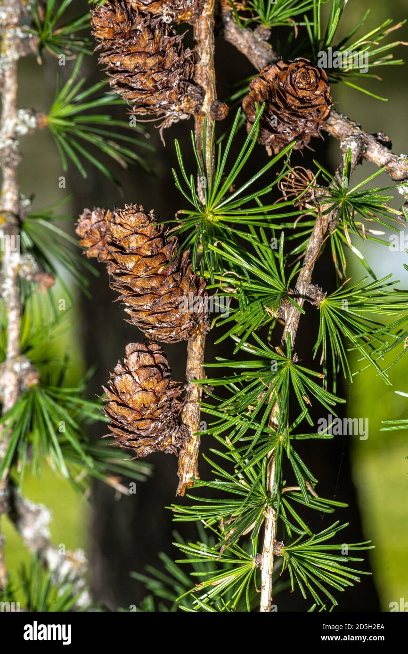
What's the depth to the brown pine cone @ 154,278? Use millimetres. A rough figure will do. Answer in JSON.
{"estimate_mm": 156}

The brown pine cone @ 154,278: how long? Use millimetres. A rough figure will do. Answer in JSON.
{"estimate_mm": 33}

